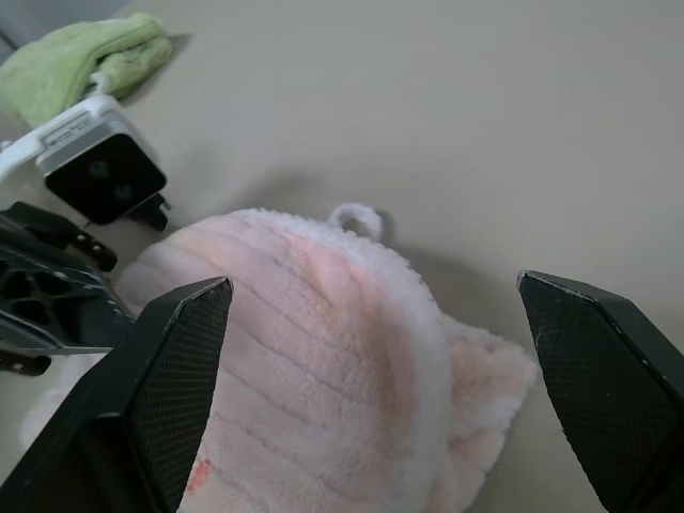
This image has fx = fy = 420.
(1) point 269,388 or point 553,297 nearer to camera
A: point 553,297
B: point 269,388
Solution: A: point 553,297
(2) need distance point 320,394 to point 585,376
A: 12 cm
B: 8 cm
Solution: B: 8 cm
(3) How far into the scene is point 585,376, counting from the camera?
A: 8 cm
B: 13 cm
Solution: A: 8 cm
